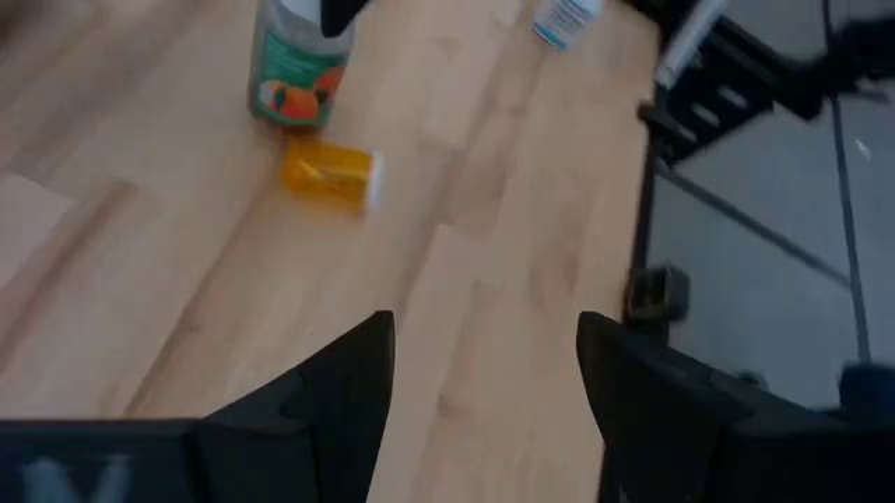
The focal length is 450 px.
Q: Should a rope on the bottle @ (302, 42) be pulled leftwards to centre it in the frame?
[1] yes
[2] no
A: [2]
Q: If the robot turned its wrist camera as little as possible so that the bottle @ (302, 42) ended up dead centre, would it turn right or left?
[1] right
[2] left
A: [2]
